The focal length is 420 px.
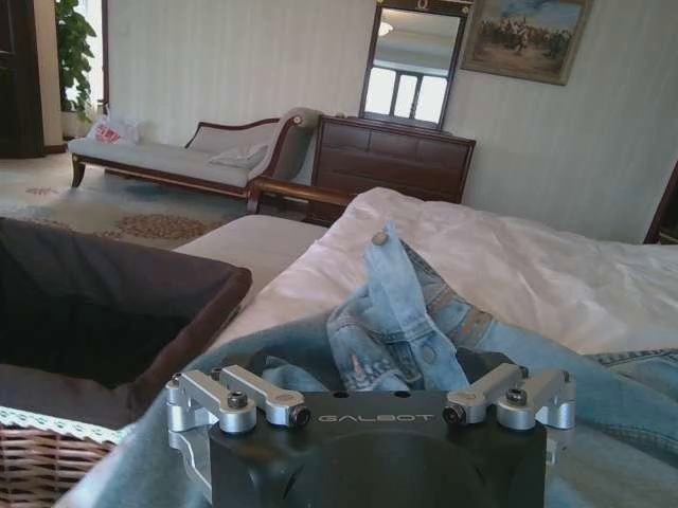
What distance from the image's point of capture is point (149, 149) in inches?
130.26

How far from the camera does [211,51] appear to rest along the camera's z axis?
11.772 ft

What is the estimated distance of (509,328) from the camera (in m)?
0.45

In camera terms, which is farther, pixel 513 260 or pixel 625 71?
pixel 625 71

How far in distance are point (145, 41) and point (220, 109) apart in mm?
877

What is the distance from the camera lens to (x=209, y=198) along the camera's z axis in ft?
12.15

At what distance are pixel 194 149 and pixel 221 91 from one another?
56.9cm

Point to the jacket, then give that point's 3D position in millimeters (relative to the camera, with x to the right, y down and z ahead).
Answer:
(394, 319), at (57, 62, 438)

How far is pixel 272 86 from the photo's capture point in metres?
3.59

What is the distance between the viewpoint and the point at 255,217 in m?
1.71

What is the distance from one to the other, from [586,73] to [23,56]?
4849mm

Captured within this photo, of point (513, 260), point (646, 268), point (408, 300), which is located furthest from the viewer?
point (646, 268)

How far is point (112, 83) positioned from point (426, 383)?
4.41 m

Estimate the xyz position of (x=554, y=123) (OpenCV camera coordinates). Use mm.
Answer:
(1702, -1088, 3297)

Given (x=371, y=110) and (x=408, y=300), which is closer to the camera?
(x=408, y=300)

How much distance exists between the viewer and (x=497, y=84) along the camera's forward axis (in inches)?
129.42

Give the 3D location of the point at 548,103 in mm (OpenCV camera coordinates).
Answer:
(1636, -1236, 3265)

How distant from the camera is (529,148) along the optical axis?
338.4cm
